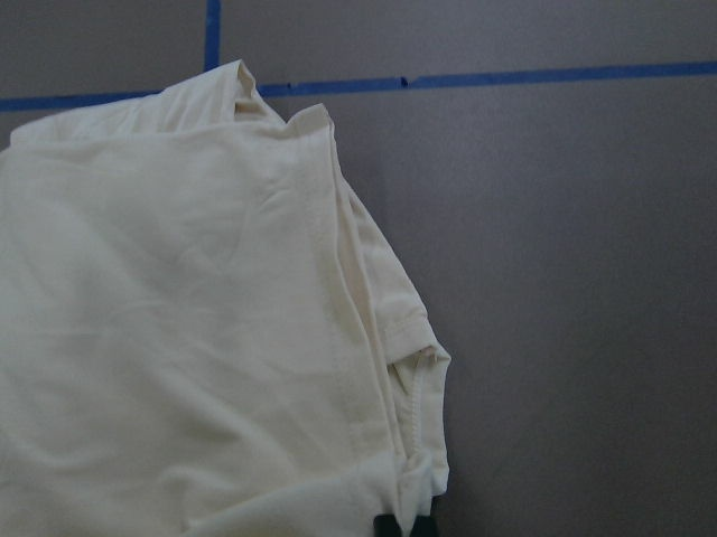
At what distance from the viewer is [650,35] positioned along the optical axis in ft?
1.158

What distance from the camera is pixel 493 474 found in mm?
257

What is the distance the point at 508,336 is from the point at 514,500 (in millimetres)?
82

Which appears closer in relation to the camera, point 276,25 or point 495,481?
point 495,481

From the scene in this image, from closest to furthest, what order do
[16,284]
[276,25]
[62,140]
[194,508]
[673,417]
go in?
[194,508] < [673,417] < [16,284] < [62,140] < [276,25]

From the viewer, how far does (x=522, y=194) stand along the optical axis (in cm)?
31.2

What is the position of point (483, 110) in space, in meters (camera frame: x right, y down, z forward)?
(0.079, -0.101, 0.334)

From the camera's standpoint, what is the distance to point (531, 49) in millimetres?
350

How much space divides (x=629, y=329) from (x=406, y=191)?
5.77 inches

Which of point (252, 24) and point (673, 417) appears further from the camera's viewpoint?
point (252, 24)

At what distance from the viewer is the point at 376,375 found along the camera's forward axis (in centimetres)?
26.2

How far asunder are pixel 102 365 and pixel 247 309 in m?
0.080

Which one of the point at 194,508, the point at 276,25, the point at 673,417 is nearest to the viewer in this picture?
the point at 194,508

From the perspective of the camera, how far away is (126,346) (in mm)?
274

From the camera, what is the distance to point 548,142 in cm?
32.4

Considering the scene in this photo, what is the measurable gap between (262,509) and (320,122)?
217mm

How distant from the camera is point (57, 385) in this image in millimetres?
268

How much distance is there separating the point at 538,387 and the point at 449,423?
5.1 centimetres

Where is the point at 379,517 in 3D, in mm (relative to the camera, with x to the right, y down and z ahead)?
(9, 114, 234)

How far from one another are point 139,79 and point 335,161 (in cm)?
15.1

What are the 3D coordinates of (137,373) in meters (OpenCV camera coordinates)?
(-0.116, 0.055, 0.269)

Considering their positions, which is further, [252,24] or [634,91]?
[252,24]

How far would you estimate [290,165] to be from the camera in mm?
303
